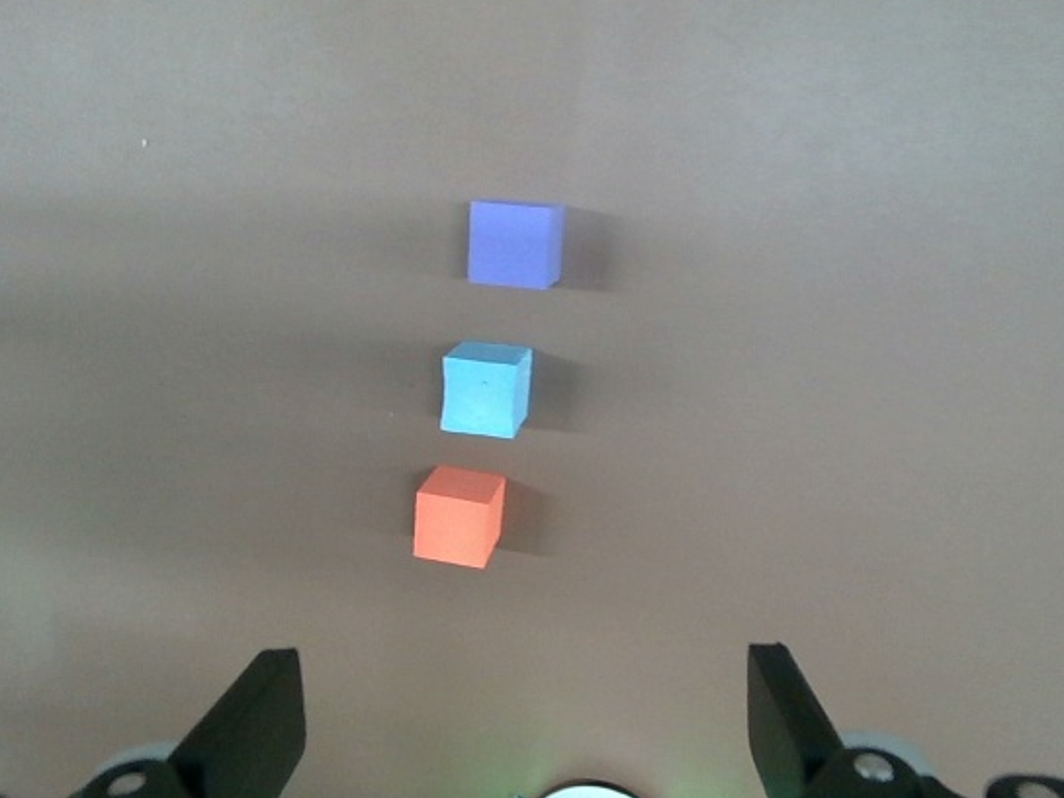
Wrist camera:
true width of the orange block at column 460, row 501:
71 millimetres
the orange block at column 460, row 501–the blue block at column 517, row 237 distance:
221 millimetres
width (the blue block at column 517, row 237):
68 millimetres
